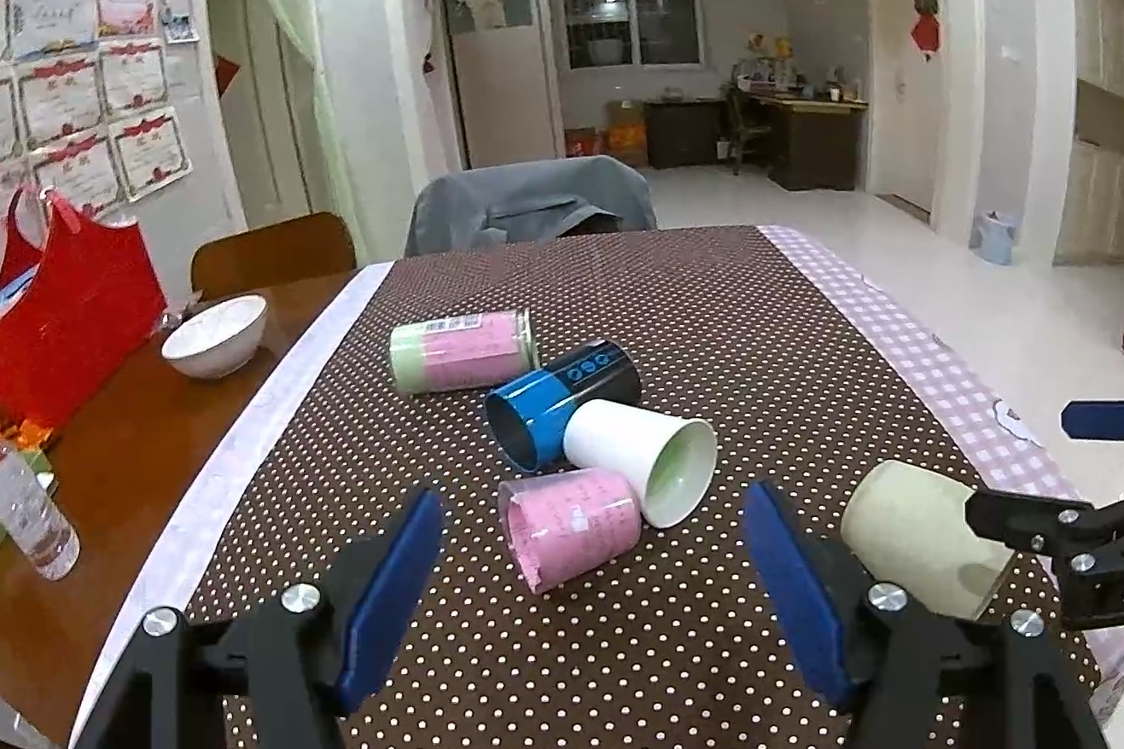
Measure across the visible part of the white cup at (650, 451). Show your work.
Actual size ≈ 10.4 cm
Endpoints: (586, 402), (704, 493)
Size in pixels = sqrt((704 - 586)^2 + (493 - 402)^2) = 149 px
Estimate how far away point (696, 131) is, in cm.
436.7
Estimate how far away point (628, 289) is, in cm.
64.5
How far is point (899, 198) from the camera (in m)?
3.45
